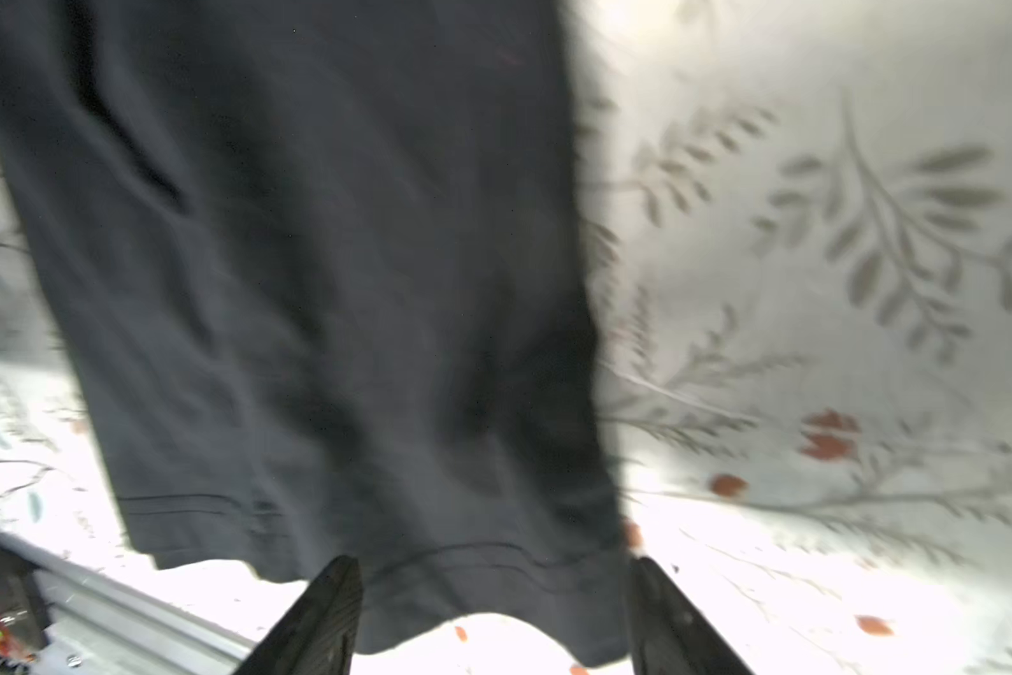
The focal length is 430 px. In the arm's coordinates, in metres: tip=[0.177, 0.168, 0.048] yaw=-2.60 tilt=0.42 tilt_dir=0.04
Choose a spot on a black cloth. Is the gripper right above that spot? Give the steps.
Black cloth: at (284, 145)
Where the gripper would land: (528, 500)
Offset right in the image ~ -0.066 m
Offset up in the image ~ 0.089 m
Image right, in the arm's axes = (cos(yaw), sin(yaw)) = (cos(-2.60), sin(-2.60)) = (-0.857, -0.516)
Image up, in the arm's axes = (-sin(yaw), cos(yaw)) = (0.516, -0.857)
Move = offset right * image right + offset up * image up = -0.066 * (-0.857, -0.516) + 0.089 * (0.516, -0.857) = (0.102, -0.042) m
Target = tip + move = (0.177, 0.168) + (0.102, -0.042) = (0.279, 0.126) m
Distance to move = sqrt(0.102**2 + (-0.042)**2) = 0.110 m
Lined up (within 0.02 m)? 0.110 >= 0.02, so no
